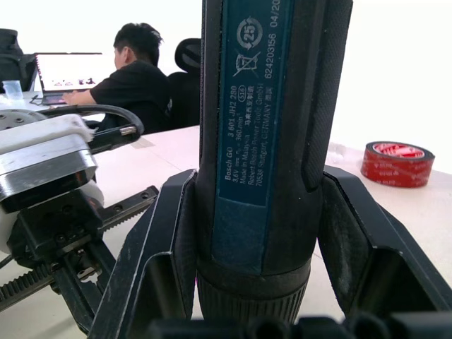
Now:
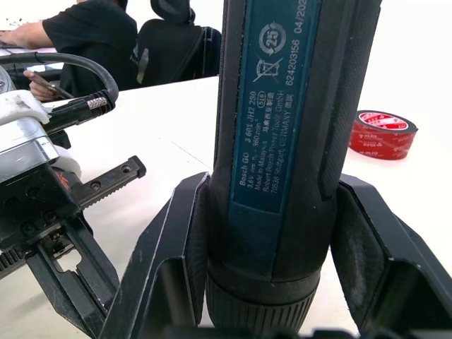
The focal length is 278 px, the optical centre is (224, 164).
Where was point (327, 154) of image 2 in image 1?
on the gripper
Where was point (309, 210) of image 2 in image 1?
on the gripper
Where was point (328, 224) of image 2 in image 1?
on the gripper
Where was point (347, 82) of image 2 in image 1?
on the gripper
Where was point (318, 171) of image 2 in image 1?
on the gripper
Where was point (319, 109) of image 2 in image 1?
on the gripper
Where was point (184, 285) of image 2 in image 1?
on the gripper
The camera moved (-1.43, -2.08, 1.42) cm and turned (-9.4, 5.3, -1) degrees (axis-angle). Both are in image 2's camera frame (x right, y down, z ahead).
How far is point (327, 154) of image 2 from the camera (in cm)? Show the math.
In image 1: it moves with the camera, so can't triangulate
Estimated depth ~ 6.4 cm
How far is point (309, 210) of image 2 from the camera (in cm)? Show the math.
In image 1: it moves with the camera, so can't triangulate
Estimated depth ~ 6.8 cm
